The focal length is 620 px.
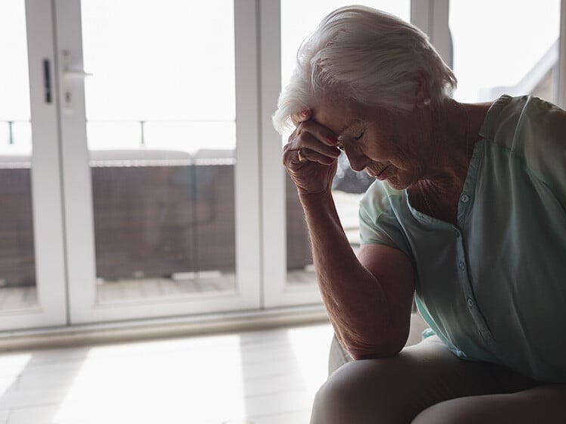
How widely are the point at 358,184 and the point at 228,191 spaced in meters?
0.61

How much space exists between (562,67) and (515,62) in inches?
9.8

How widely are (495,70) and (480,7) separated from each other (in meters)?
0.31

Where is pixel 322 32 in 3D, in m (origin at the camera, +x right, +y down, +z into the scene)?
(0.07, -0.31, 1.08)

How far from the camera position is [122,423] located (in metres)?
1.84

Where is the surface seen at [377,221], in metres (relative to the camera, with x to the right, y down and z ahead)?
(0.19, 0.02, 1.25)

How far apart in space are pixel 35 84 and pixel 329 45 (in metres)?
1.76

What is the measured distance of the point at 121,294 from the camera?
2.70m

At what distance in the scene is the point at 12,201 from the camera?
8.30 ft

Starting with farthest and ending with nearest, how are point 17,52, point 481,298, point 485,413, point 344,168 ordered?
point 344,168 > point 17,52 > point 481,298 > point 485,413

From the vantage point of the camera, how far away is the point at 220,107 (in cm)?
271

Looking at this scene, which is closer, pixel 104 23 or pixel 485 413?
pixel 485 413

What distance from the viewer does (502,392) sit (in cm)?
114

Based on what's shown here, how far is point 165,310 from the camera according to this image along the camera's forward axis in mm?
2727

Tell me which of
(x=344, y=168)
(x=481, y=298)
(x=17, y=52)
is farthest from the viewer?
(x=344, y=168)

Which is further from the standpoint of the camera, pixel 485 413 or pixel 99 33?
pixel 99 33

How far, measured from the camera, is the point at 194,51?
265cm

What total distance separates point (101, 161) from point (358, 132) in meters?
1.75

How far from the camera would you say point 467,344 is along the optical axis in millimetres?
1145

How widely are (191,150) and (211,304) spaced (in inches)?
27.3

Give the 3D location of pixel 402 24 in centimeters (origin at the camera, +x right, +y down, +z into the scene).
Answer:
(20, -32, 105)

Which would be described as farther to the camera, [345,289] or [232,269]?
[232,269]

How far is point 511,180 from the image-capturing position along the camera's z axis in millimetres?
1023
